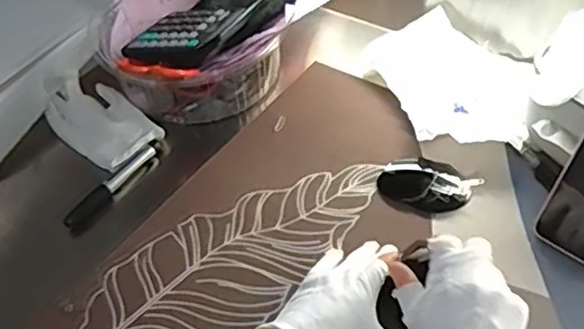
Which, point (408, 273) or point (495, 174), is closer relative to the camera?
point (408, 273)

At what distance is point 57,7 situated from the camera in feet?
3.193

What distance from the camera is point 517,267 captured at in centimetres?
57.3

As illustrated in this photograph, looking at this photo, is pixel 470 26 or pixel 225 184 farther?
pixel 470 26

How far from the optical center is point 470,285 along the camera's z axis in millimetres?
468

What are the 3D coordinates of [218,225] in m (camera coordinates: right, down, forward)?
(-0.074, 0.063, 0.639)

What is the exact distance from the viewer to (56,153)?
0.792m

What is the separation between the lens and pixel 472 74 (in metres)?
0.736

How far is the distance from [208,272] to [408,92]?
315 millimetres

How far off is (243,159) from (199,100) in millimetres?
107

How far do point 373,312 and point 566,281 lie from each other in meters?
0.196

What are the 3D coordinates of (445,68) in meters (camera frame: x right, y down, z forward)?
(0.180, -0.111, 0.744)

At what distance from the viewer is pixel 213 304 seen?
0.581 metres

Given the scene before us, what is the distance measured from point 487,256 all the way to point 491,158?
20.3 cm

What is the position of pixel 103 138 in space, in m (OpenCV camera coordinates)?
(-0.212, -0.028, 0.725)

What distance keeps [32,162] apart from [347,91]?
0.383 metres

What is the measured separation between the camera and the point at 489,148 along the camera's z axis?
66.9cm

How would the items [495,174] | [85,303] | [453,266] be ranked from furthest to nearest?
[495,174] → [85,303] → [453,266]

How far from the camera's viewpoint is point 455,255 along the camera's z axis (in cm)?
48.5

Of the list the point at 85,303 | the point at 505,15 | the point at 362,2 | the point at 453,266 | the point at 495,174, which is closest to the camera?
the point at 453,266

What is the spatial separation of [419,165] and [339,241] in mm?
139

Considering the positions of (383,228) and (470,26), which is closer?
(383,228)

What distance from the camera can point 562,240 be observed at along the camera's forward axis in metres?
0.693
